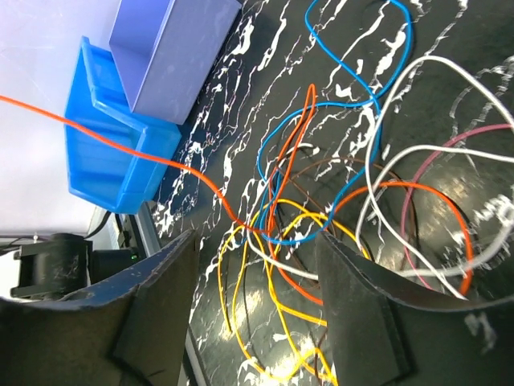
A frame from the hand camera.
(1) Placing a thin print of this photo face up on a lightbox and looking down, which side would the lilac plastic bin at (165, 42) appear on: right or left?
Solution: left
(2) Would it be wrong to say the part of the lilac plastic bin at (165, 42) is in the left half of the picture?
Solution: no
